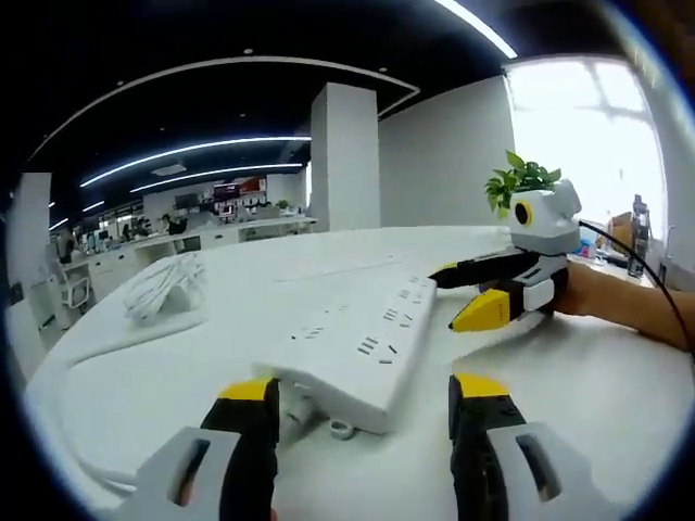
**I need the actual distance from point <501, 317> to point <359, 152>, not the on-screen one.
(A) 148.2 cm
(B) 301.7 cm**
(B) 301.7 cm

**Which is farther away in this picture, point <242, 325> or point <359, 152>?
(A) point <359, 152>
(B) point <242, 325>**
(A) point <359, 152>

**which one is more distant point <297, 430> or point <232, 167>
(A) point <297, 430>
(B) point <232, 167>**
(B) point <232, 167>

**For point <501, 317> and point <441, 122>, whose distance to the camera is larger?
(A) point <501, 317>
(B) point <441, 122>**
(B) point <441, 122>

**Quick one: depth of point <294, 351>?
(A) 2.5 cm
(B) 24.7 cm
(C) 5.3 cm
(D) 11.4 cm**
(D) 11.4 cm

